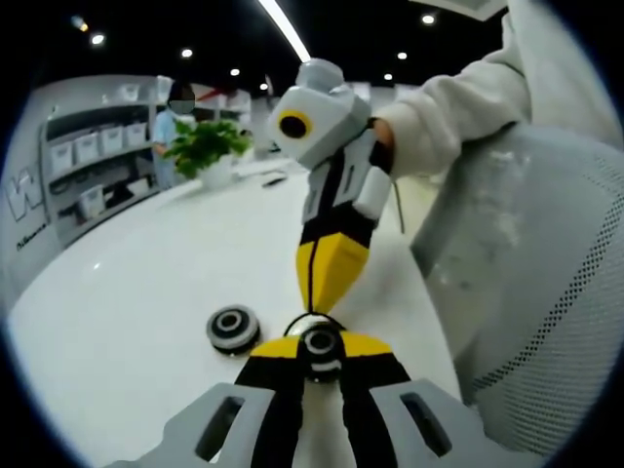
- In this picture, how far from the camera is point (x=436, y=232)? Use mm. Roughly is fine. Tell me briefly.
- Roughly 235 mm from the viewpoint.
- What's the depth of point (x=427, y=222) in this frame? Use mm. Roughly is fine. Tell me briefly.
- 249 mm or so.
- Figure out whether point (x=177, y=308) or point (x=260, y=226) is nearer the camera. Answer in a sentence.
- Point (x=177, y=308) is nearer the lens.
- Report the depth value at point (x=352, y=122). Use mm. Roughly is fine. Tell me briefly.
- Maybe 136 mm.
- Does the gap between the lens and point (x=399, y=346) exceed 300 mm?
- No.
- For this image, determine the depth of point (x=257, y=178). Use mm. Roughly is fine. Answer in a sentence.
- That's 822 mm.
